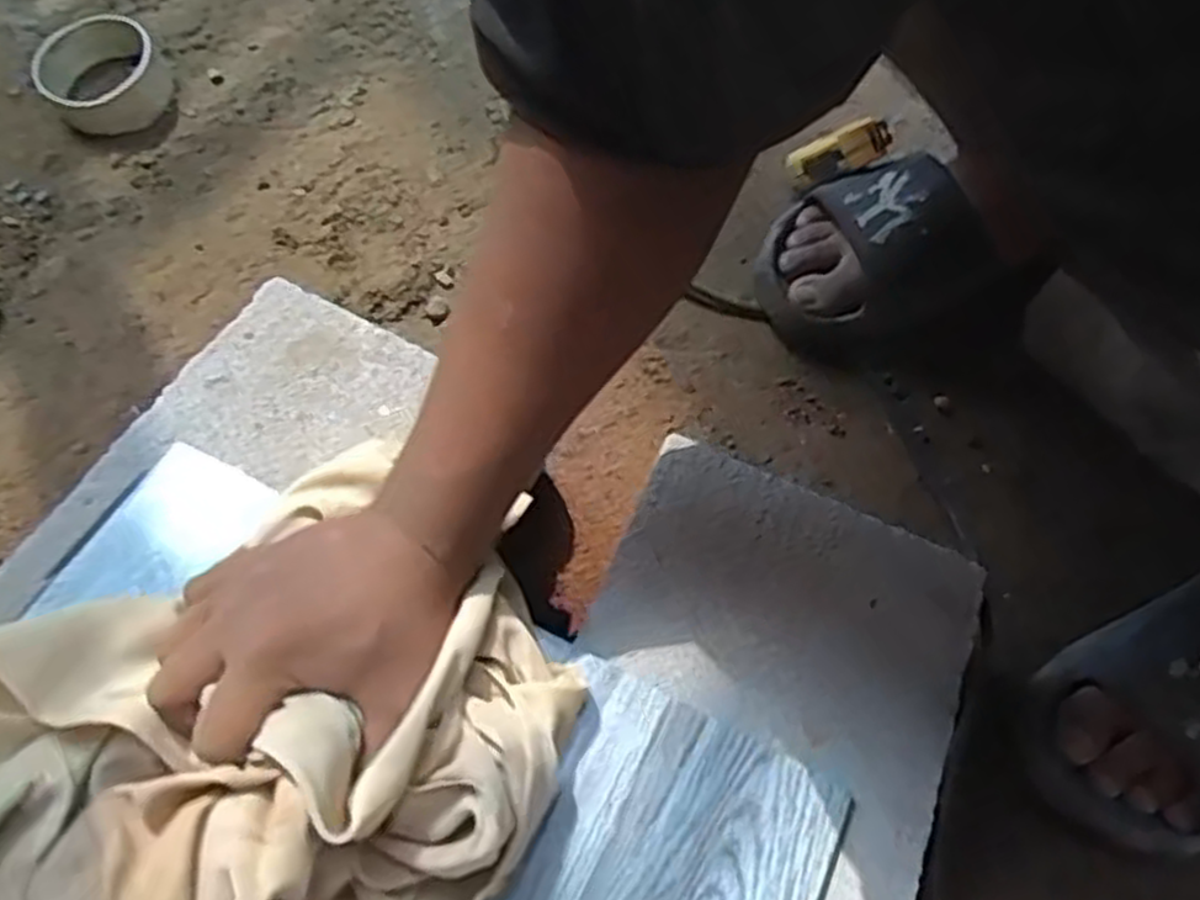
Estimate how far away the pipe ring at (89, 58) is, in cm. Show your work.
Opposite edges: (30, 75), (174, 75)
Physical size ≈ 11.3 cm
Size in the image = 174 − 30 = 144 px
Focal length ≈ 920 px
Depth = focal length × physical size / size in the image = 920 × 11.3 / 144 = 72.2 cm
